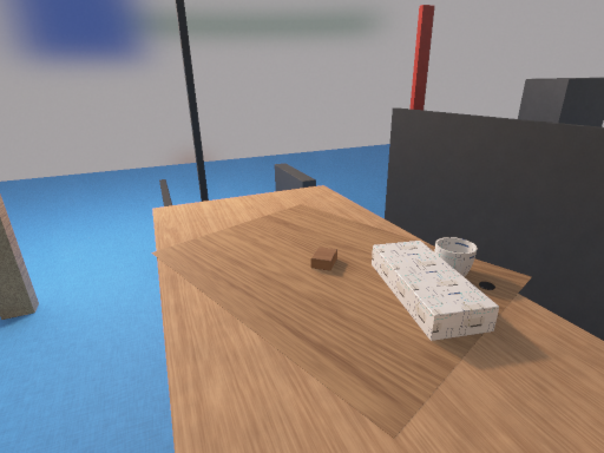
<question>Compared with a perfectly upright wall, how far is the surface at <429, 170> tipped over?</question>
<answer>Roughly 0 deg.</answer>
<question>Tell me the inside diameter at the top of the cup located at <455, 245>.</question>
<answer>Roughly 6.3 cm.</answer>
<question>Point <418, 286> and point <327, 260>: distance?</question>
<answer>Roughly 18.1 cm.</answer>
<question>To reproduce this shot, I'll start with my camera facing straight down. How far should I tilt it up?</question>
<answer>Roughly 68 deg.</answer>
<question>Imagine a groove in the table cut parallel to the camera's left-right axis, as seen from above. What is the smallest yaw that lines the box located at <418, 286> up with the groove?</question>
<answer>Roughly 79 deg.</answer>
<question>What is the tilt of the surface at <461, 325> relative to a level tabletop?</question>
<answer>Roughly 90 deg.</answer>
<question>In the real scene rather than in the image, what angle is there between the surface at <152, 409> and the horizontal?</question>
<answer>Roughly 0 deg.</answer>
